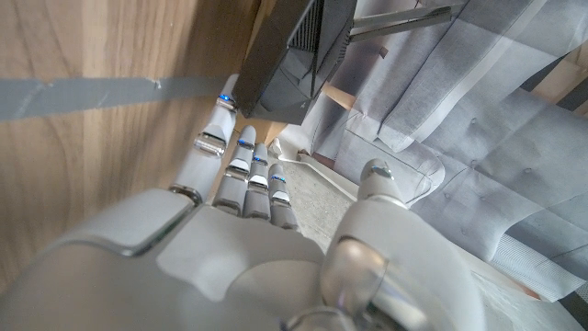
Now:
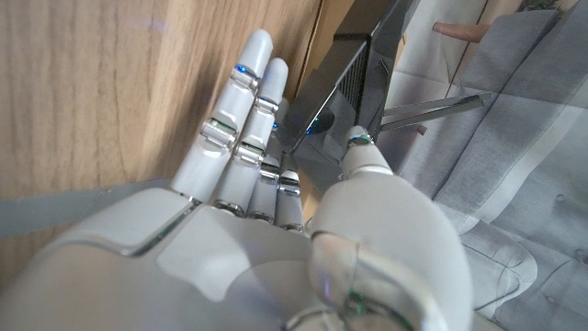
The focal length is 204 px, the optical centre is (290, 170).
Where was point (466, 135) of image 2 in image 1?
[420, 61]
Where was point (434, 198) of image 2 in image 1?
[383, 121]
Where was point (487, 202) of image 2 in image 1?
[423, 125]
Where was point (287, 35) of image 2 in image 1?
out of view
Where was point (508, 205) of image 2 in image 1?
[437, 127]
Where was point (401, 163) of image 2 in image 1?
[360, 85]
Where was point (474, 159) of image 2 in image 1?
[421, 85]
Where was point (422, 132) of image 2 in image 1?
[383, 55]
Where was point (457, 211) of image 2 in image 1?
[399, 133]
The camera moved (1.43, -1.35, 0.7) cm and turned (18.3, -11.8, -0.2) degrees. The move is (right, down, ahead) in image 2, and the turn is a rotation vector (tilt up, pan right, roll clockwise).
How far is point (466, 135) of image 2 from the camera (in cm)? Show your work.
Match in image 1: (420, 61)
Lens distortion: small, but non-square pixels can throw off triangulation
Depth by eye ≈ 45.6 cm
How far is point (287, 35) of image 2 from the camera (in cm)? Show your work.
Match in image 1: out of view, so can't triangulate
Depth by eye ≈ 19.1 cm
